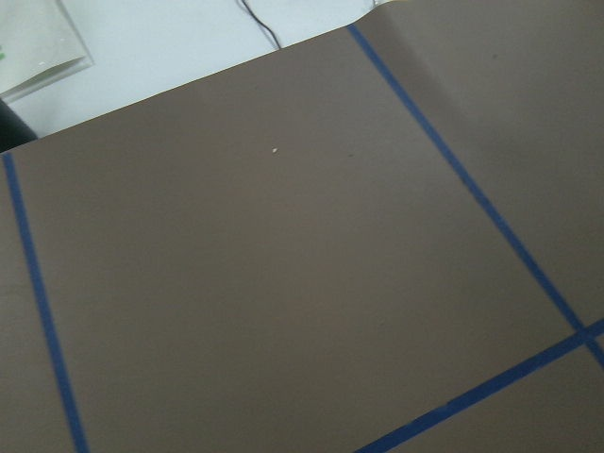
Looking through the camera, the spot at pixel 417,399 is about 0.338 m away.
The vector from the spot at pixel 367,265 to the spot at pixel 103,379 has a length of 0.237 m.
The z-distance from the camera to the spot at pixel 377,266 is 0.384 m.
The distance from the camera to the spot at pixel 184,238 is 0.401 m.
